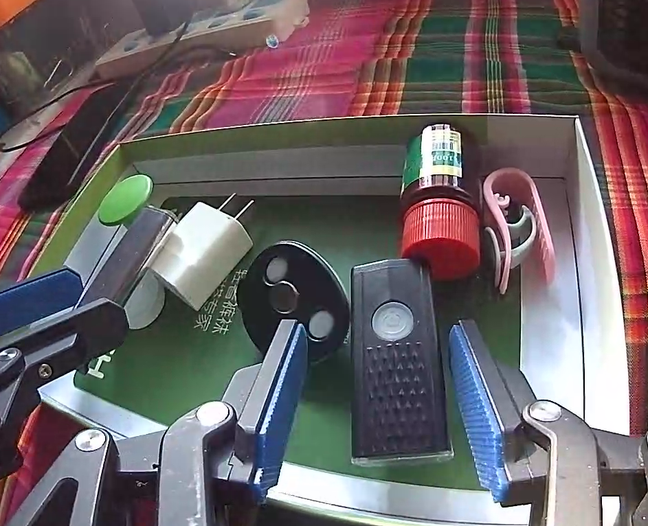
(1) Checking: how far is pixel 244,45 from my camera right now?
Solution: 339 mm
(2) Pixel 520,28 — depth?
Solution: 258 mm
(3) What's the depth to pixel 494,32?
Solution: 262 mm
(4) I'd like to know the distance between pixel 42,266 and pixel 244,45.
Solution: 262 mm
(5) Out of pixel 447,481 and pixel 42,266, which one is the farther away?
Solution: pixel 42,266
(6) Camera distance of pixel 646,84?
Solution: 176 mm
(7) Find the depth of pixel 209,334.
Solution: 170 mm
